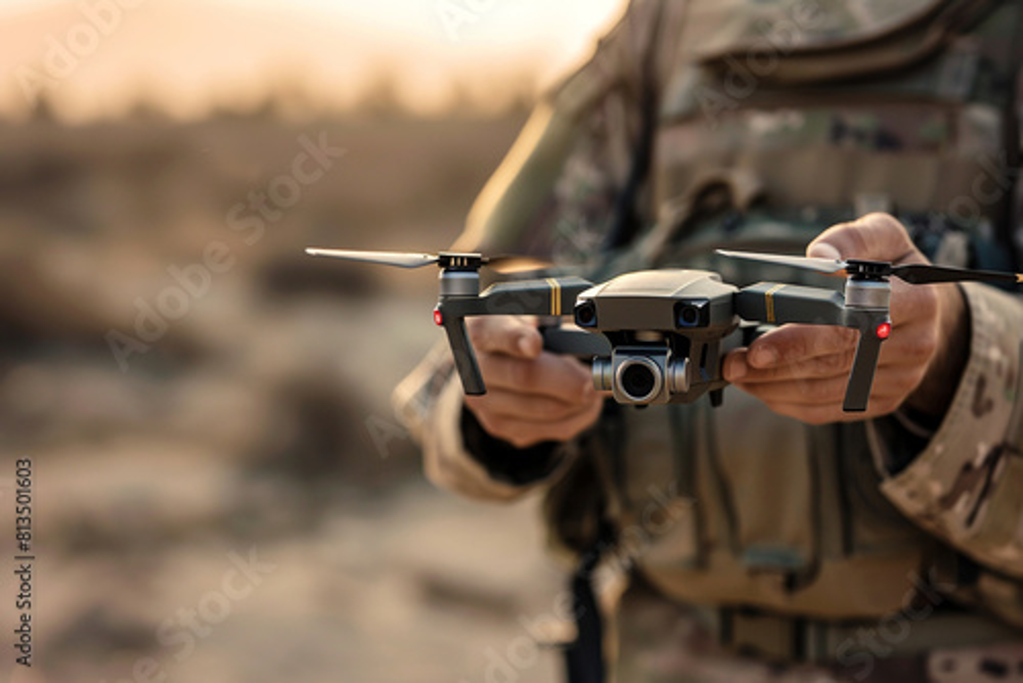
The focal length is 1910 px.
Compute the norm of the vector from the propeller blade seen at (x=379, y=256) to the drone arm seen at (x=500, y=305).
(a) 1.0 inches
(b) 3.4 inches
(c) 1.9 inches
(d) 0.6 inches
=> b
Can you estimate how far the drone camera seen at (x=641, y=375) is from pixel (x=882, y=187)?
(a) 37.5 inches
(b) 55.7 inches
(c) 17.0 inches
(d) 25.3 inches
=> c
From where the camera stands, is the drone arm seen at (x=500, y=305) or pixel (x=813, y=3) closer?
(a) pixel (x=813, y=3)
(b) the drone arm seen at (x=500, y=305)
=> b
What's the additional depth of pixel (x=882, y=187) compared with the propeller blade seen at (x=379, y=256)?
(a) 10.9 inches
(b) 16.7 inches
=> a
